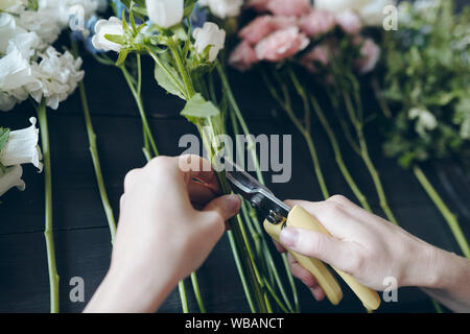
Input: For this image, determine the depth of the cut stem at (49,210). Report lengths in mm.
Output: 480
Input: The pruning shears: more than 190 millimetres from the lens or not? (Y/N)
Output: Y
Input: How far does the yellow shear handle at (318,227) lie from the point of view of this shot (mm)?
Output: 436
Input: By what amount is point (352,165) deeper than point (359,282) (mm)?
Output: 242
Input: Point (153,118) or point (399,272): which one is nearer the camera?
Output: point (399,272)
Input: I want to know how far point (153,118) is from the yellow shear handle at (318,227). Report lengths in mm.
Output: 245
